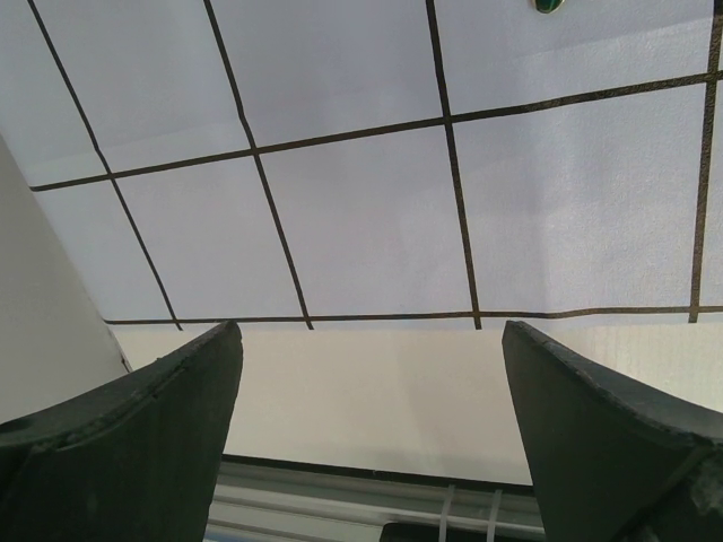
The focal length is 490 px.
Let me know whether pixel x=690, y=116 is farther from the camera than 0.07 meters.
yes

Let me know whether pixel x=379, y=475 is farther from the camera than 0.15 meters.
yes

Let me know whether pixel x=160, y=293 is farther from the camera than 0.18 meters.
yes

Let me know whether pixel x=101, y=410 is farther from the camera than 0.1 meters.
no

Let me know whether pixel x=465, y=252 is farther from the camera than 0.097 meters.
yes

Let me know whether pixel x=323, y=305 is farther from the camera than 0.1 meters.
yes

